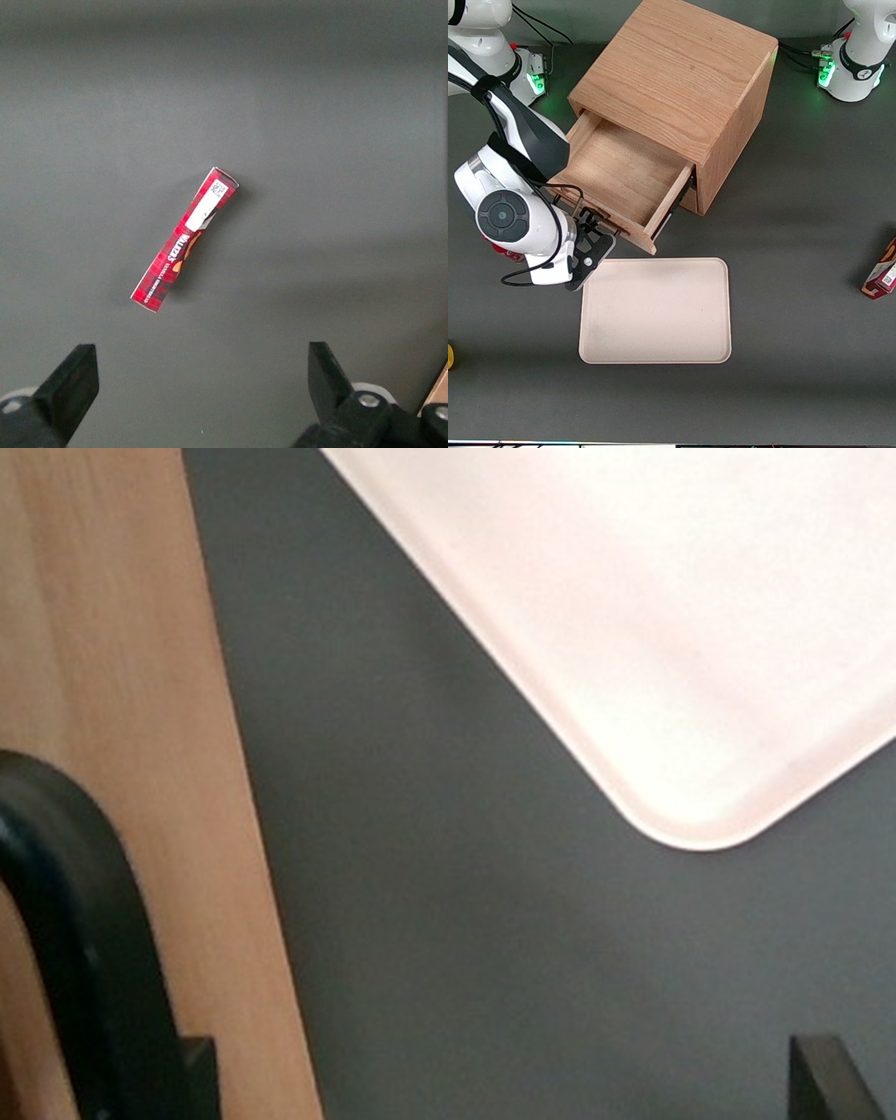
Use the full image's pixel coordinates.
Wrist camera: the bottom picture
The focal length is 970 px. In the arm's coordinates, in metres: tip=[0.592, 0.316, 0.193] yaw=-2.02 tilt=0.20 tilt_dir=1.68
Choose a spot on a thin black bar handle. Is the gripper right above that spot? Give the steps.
Thin black bar handle: pixel (44, 947)
Going straight down, the gripper lands at: (628, 735)
Offset right in the image ≈ -0.038 m
Offset up in the image ≈ 0.040 m (as if seen from straight overhead; perspective puts the point's pixel below the landing spot)
Image right, in the arm's axes = (cos(yaw), sin(yaw)) = (cos(-2.02), sin(-2.02)) = (-0.434, -0.901)
Image up, in the arm's axes = (-sin(yaw), cos(yaw)) = (0.901, -0.434)
Move = offset right · image right + offset up · image up = -0.038 · (-0.434, -0.901) + 0.040 · (0.901, -0.434) = (0.053, 0.017) m
Target = tip + move = (0.592, 0.316) + (0.053, 0.017) = (0.645, 0.333) m
Length of the move = √(0.053² + 0.017²) = 0.056 m
Lined up (within 0.02 m)? 0.056 ≥ 0.02, so no
